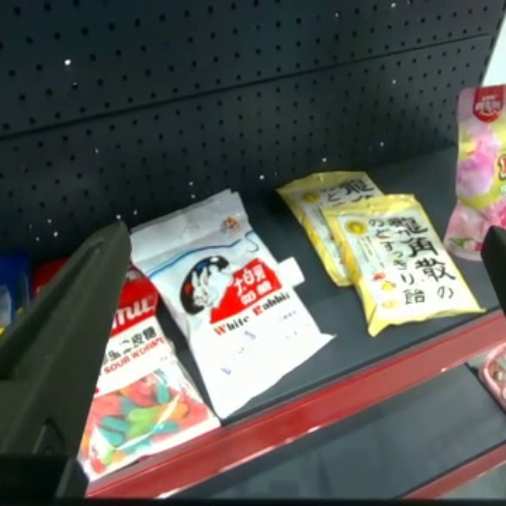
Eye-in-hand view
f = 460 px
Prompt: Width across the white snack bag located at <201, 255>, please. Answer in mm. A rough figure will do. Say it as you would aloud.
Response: One hundred twenty millimetres

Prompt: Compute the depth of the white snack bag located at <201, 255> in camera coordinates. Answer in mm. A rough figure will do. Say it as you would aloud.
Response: Five hundred one millimetres

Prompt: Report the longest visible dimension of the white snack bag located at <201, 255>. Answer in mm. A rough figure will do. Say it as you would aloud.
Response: Two hundred sixteen millimetres

